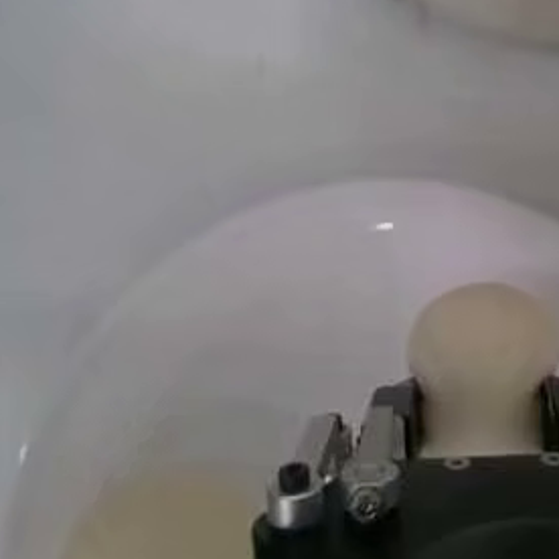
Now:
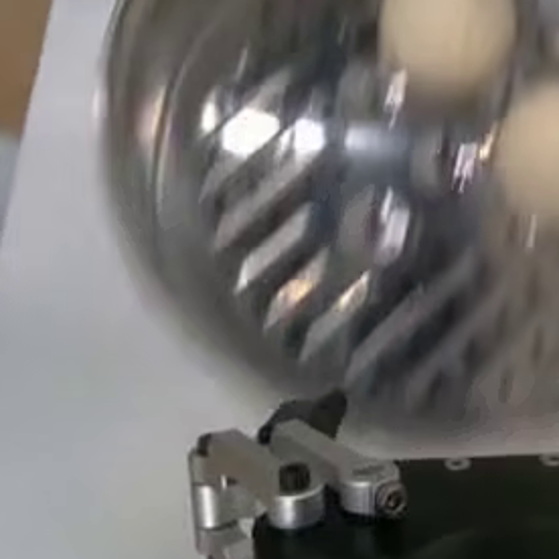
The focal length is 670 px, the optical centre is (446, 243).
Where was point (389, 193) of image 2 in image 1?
out of view
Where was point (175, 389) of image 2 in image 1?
out of view
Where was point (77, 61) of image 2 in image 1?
out of view
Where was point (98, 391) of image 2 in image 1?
out of view
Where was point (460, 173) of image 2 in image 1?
out of view
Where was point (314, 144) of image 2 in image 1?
out of view
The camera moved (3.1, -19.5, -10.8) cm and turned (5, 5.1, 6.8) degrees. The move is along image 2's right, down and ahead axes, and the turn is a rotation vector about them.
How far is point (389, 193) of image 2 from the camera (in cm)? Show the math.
Match in image 1: out of view, so can't triangulate
Depth by eye: about 34.9 cm
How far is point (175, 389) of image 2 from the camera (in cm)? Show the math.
Match in image 1: out of view, so can't triangulate
Depth by eye: about 43.9 cm
